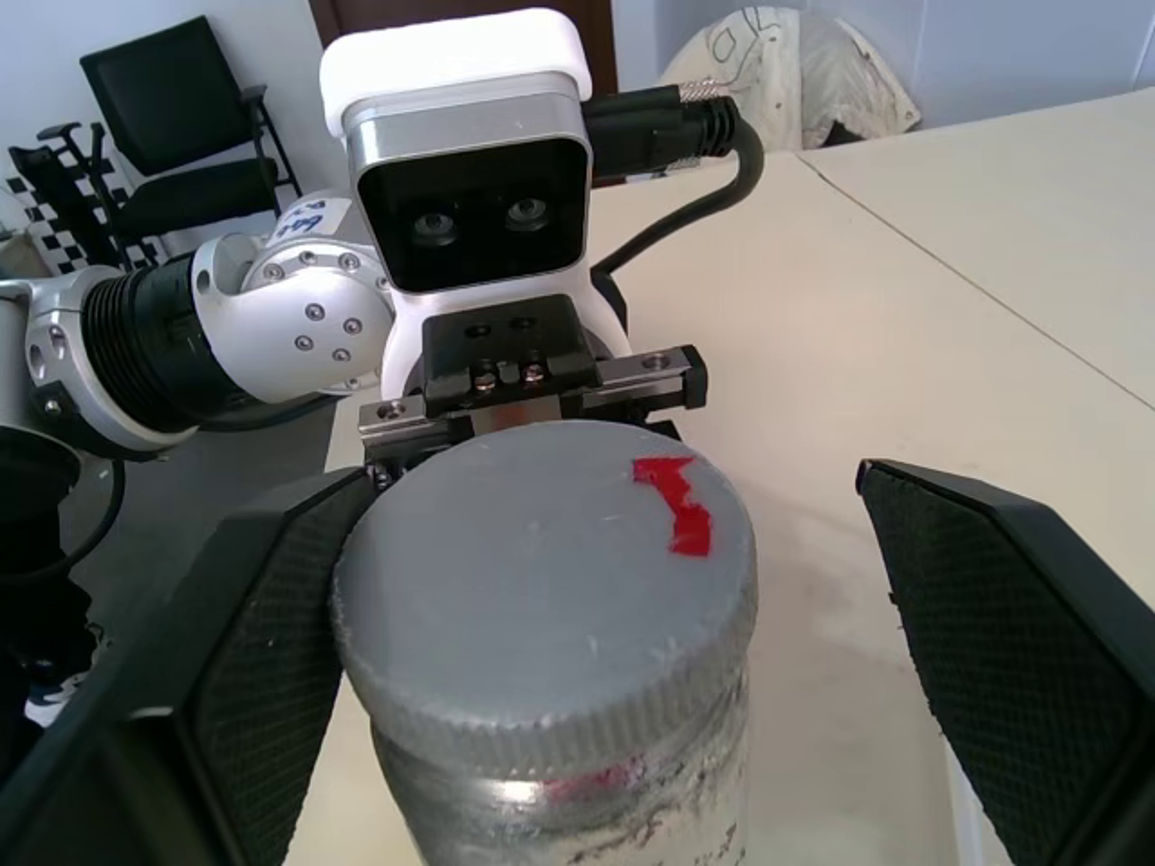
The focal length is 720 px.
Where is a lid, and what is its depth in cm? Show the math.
Position in the image: (544, 605)
Endpoints: (334, 598), (755, 598)
Apparent size = 755 - 334 = 421 px
Physical size ≈ 4.4 cm
Distance = focal length · physical size / apparent size = 720 · 4.4 / 421 = 7.5 cm
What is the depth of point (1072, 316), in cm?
38.8
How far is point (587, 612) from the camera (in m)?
0.072
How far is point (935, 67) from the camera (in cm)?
95.8
